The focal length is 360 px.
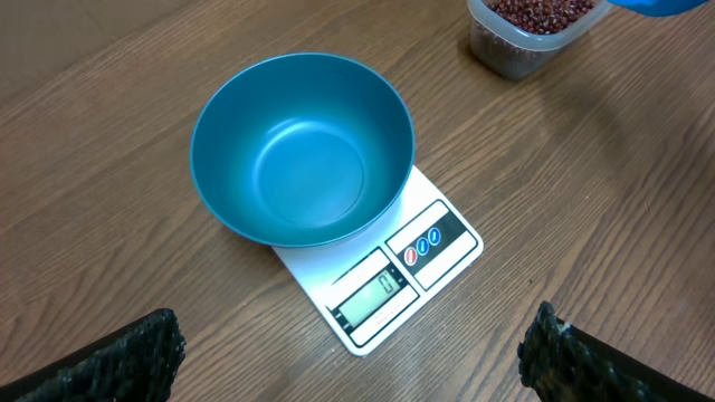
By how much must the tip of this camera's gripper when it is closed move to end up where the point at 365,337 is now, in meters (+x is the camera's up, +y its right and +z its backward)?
(-0.077, 0.007, -0.199)

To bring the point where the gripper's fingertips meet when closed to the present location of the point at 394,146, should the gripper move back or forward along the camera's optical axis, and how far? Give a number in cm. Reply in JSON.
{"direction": "forward", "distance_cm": 20.7}

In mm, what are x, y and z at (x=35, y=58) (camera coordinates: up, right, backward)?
(174, -393, -436)

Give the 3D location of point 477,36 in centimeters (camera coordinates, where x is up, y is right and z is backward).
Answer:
(18.6, 13.3, -40.5)

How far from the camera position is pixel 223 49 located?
0.442 m

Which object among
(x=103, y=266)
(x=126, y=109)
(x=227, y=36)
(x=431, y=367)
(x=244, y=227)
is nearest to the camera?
(x=244, y=227)

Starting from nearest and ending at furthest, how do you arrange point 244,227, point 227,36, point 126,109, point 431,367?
point 244,227, point 431,367, point 126,109, point 227,36

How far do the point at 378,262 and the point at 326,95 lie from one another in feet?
0.514

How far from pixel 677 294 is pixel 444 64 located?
0.326 metres

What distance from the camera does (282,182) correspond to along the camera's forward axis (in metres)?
0.329

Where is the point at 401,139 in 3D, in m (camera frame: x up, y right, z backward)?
(0.050, 0.034, -0.290)

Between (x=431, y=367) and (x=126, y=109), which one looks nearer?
(x=431, y=367)

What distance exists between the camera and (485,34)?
393 mm

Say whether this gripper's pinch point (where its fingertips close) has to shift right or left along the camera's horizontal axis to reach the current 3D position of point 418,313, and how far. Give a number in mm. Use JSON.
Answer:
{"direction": "right", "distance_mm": 53}

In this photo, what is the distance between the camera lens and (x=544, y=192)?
14.28 inches

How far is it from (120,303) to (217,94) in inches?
8.13

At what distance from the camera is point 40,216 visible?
14.00 inches

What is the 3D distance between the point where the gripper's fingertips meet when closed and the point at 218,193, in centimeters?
21.9

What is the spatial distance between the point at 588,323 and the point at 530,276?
6.0 cm

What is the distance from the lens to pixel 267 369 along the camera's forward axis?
0.300 m

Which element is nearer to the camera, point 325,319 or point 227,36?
point 325,319

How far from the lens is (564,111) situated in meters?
0.402

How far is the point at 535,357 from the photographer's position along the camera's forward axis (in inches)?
3.75

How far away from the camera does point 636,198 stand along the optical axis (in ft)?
1.179

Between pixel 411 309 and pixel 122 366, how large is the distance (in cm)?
25.5

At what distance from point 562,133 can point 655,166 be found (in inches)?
3.83

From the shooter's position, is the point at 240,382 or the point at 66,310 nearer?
the point at 240,382
